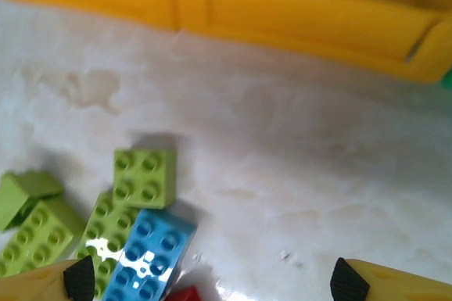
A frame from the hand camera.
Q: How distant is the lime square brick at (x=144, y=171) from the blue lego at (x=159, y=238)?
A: 1.5 in.
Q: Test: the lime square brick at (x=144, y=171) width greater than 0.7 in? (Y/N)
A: Y.
